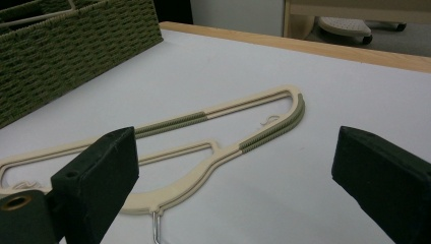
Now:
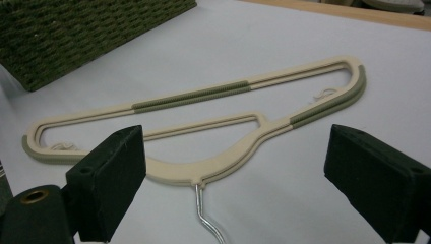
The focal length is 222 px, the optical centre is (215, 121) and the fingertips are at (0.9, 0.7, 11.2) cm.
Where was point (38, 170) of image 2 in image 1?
out of view
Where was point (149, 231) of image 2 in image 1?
out of view
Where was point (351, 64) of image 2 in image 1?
[292, 92]
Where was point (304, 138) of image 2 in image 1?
[253, 162]
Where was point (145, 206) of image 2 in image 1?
[106, 237]
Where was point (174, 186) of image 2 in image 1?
[133, 215]
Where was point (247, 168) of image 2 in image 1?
[201, 193]
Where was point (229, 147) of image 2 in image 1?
[185, 175]
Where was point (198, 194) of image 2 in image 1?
[155, 221]
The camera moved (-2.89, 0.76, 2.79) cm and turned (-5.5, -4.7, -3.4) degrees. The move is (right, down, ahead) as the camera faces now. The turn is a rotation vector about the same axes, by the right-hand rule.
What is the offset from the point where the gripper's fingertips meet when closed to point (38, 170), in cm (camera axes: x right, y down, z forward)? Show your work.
Match in image 1: out of view, so can't triangulate
Estimated depth ≈ 23.7 cm
Right of the camera ≈ -19.1 cm
Down from the camera ≈ 5.3 cm
Offset = (right, down, depth) - fingertips = (-19.1, 5.3, 23.7) - (0.9, 0.7, 11.2) = (-20.0, 4.6, 12.5) cm
Would closing now pinch that exact spot? no
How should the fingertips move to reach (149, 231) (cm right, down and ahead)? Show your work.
Match in image 1: out of view, so can't triangulate
Estimated depth ≈ 17.6 cm
Right of the camera = (x - centre x) * depth / focal length = (149 - 215) * 17.6 / 222 = -5.2 cm
Down from the camera = (y - centre y) * depth / focal length = (231 - 121) * 17.6 / 222 = 8.7 cm
Offset = (right, down, depth) - fingertips = (-5.2, 8.7, 17.6) - (0.9, 0.7, 11.2) = (-6.1, 8.0, 6.4) cm
Would closing now pinch that exact spot? no
